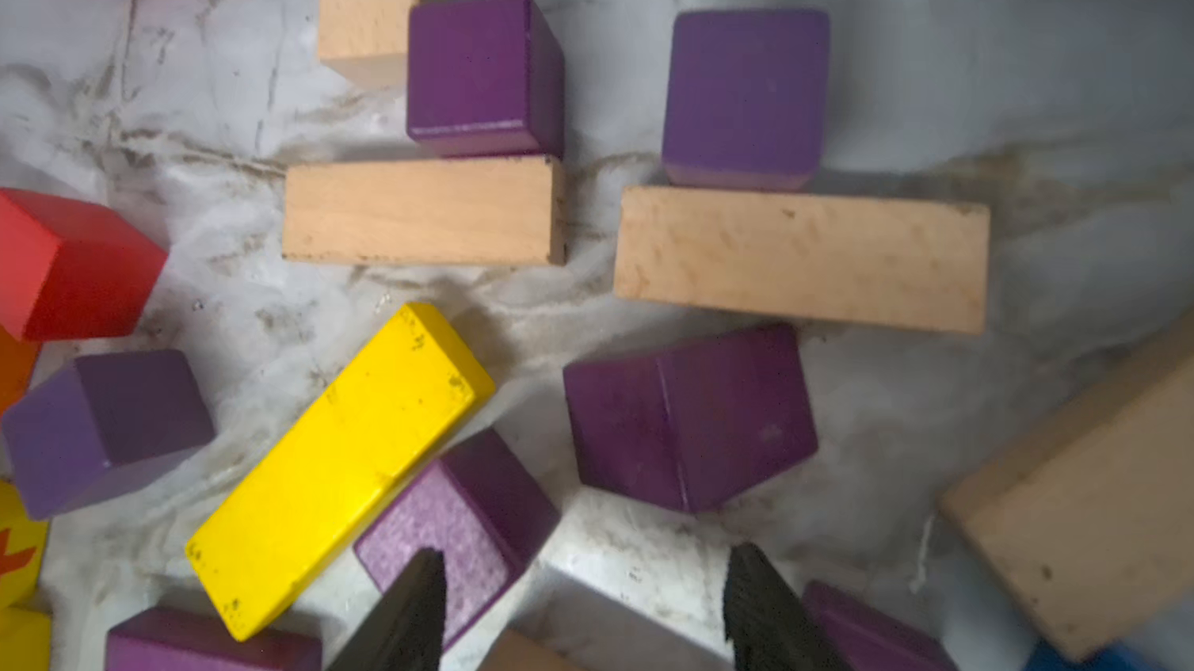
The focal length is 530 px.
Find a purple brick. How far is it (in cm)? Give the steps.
Location: (744, 131)
Edge pixels: (668, 92), (826, 103)
Span in pixels = √((826 - 668)² + (103 - 92)²) = 158 px
True span ≈ 2.9 cm
Distance = focal length · true span / span in pixels = 530 · 2.9 / 158 = 9.7 cm
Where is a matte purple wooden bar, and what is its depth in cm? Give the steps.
Location: (474, 507)
Edge pixels: (411, 484), (512, 584)
Span in pixels = √((512 - 411)² + (584 - 484)²) = 142 px
True span ≈ 2.9 cm
Distance = focal length · true span / span in pixels = 530 · 2.9 / 142 = 10.8 cm
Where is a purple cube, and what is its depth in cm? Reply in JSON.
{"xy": [691, 418], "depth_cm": 10.6}
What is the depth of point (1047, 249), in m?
0.12
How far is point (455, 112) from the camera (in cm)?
11.7
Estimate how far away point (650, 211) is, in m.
0.12
